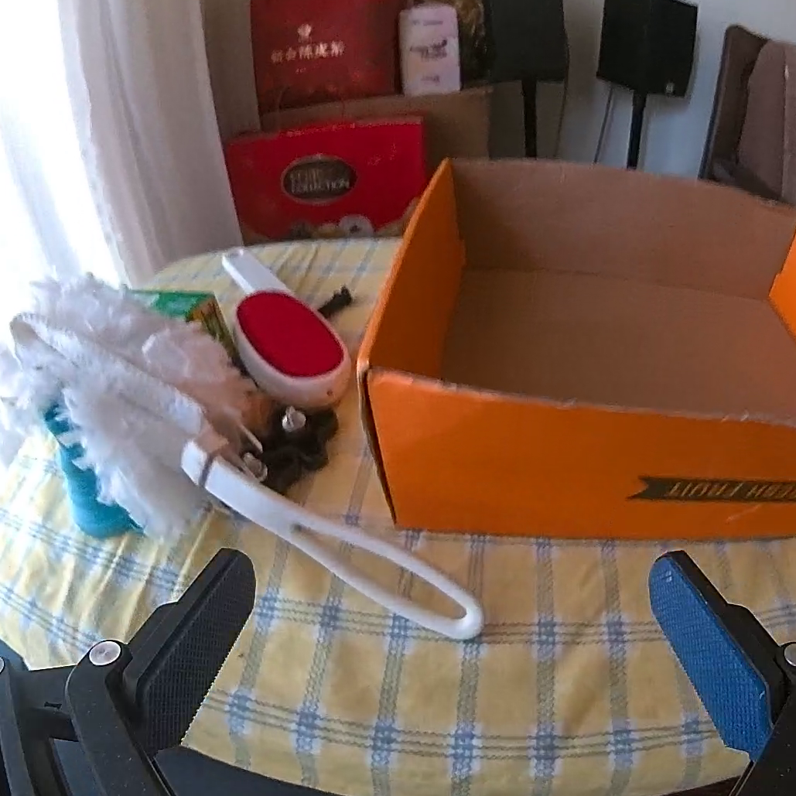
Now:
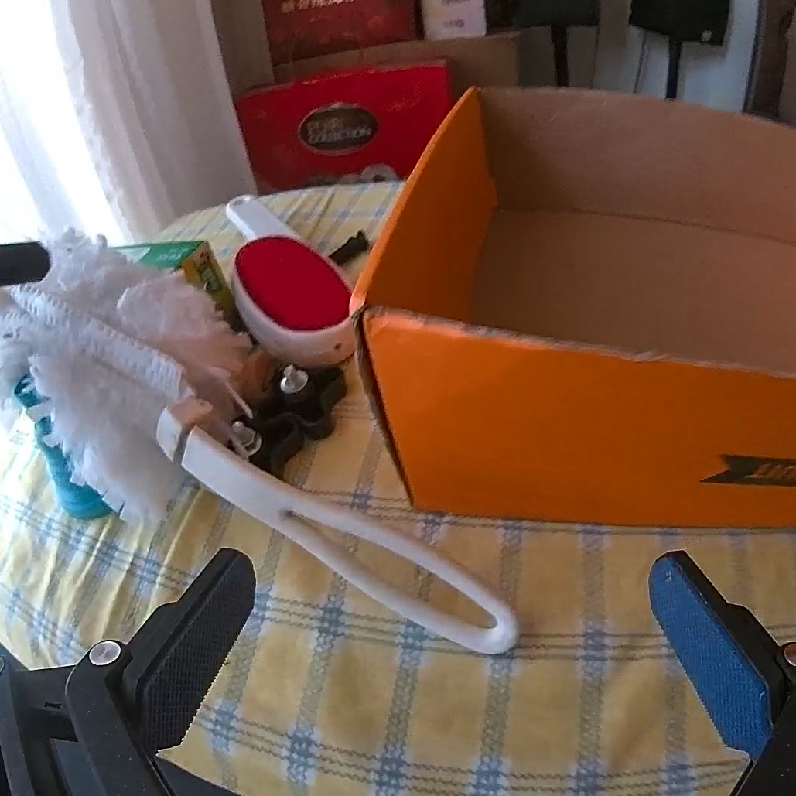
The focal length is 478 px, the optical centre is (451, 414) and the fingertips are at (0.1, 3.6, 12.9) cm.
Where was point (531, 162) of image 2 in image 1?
[497, 226]
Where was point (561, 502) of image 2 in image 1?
[519, 520]
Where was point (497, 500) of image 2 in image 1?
[466, 519]
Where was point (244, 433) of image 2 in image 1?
[253, 463]
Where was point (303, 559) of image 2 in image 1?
[305, 566]
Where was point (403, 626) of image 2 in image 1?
[390, 619]
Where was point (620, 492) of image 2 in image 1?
[564, 508]
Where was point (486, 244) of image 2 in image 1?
[456, 302]
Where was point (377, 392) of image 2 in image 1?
[374, 435]
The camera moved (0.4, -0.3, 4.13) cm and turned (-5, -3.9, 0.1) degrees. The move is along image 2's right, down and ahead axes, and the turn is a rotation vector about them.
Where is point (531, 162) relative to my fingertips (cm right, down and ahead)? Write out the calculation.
Same point in image 1: (497, 226)
Lens distortion: too large to triangulate
Depth by eye ~ 28.4 cm
Right of the camera ~ 5.3 cm
Down from the camera ~ -16.8 cm
Offset = (right, down, depth) - fingertips = (5.3, -16.8, 28.4) - (0.1, 3.6, 12.9) = (5.2, -20.4, 15.5) cm
If I closed now, would that point be between the fingertips? no
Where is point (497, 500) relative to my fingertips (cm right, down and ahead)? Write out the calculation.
Same point in image 1: (466, 519)
Lens distortion: small
Corrected for the turn = (466, 519) rotated by (5, 3.9, -0.1) degrees = (498, 476)
Disparity in y = 476 - 500 = -24 px
Pixels from centre = 476 - 414 = 62 px
Depth = (focal length * move down - pixels from centre * move ahead) / disparity = (478 * (-0.3) - 62 * 4.13) / (-24) = (-143.4 - 256.06) / (-24) = -399.46 / (-24) = 16.6 cm
Right of the camera = (x - centre x) * depth / focal length = (497 - 451) * 16.6 / 478 = 1.6 cm
Down from the camera = (y - centre y) * depth / focal length = (500 - 414) * 16.6 / 478 = 3.0 cm
Offset = (right, down, depth) - fingertips = (1.6, 3.0, 16.6) - (0.1, 3.6, 12.9) = (1.5, -0.6, 3.7) cm
If I closed now, would that point be between the fingertips? no
